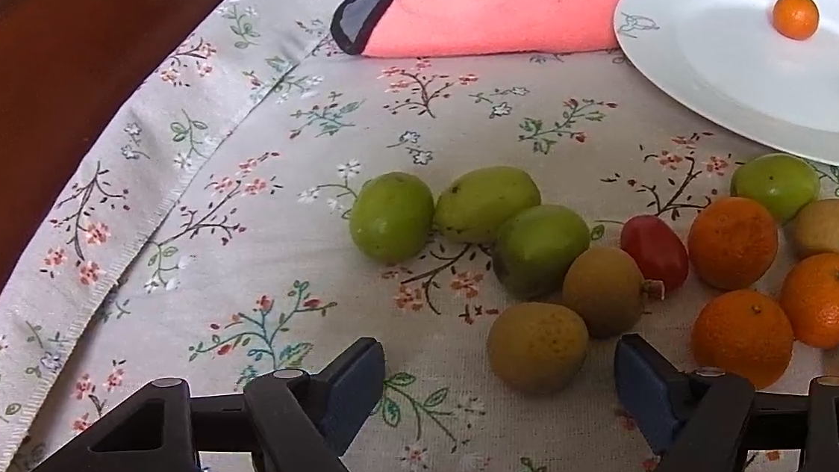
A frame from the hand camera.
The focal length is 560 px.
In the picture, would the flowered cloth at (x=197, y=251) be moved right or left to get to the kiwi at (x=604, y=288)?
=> right
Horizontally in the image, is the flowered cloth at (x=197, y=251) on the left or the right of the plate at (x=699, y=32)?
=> left
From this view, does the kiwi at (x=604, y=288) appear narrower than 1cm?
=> no
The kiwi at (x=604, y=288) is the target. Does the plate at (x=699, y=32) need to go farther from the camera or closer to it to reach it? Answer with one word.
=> closer
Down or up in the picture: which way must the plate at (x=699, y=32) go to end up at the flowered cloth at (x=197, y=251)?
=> down
